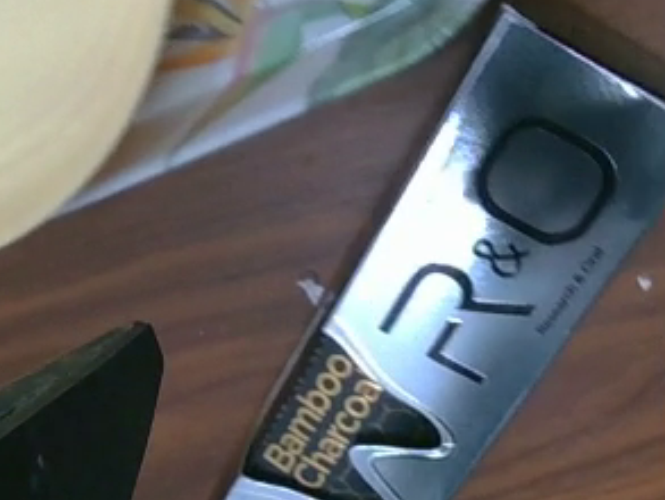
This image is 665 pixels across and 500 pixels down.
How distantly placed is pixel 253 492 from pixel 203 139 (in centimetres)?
8.6

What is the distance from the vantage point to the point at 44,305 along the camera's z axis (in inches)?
10.58

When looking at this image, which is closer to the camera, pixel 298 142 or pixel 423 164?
pixel 423 164

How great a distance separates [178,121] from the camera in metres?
0.221

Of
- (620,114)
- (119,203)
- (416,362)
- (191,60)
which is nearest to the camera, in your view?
(620,114)

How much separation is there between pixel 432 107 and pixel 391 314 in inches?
2.11

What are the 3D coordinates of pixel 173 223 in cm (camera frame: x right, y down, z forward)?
(-4.2, -0.7, 24.6)

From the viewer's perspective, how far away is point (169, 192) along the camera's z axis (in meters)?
0.242

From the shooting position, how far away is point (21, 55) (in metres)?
0.223

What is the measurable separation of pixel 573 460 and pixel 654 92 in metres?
0.123

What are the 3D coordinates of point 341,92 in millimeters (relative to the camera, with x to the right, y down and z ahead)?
(2, -35, 197)

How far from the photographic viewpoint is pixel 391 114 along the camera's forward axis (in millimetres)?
216

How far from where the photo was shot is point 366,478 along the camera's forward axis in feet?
0.699

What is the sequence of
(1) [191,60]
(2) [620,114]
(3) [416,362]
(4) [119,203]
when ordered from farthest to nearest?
(4) [119,203] → (1) [191,60] → (3) [416,362] → (2) [620,114]

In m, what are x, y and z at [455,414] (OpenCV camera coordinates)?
(0.028, 0.037, 0.200)

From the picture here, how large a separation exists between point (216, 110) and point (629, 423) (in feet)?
0.448

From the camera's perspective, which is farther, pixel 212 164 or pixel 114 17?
pixel 212 164

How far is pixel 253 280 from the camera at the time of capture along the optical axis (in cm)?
24.7

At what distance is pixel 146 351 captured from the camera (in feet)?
0.479

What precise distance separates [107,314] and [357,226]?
8.1cm

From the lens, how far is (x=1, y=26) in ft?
0.728

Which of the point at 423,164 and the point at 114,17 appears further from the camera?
the point at 114,17
